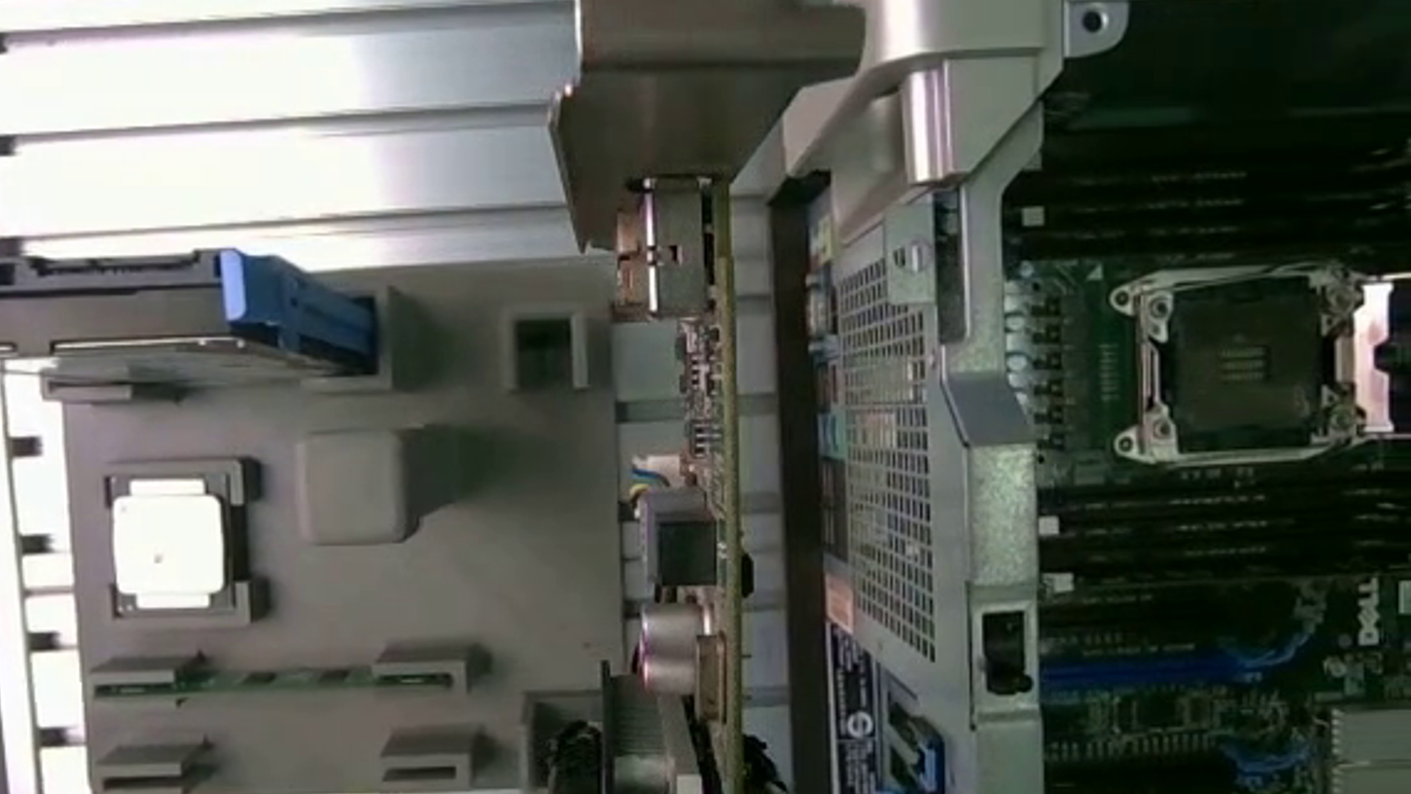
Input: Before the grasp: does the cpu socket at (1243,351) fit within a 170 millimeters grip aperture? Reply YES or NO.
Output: YES
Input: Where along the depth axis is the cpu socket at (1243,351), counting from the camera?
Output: I'd say 371 millimeters.
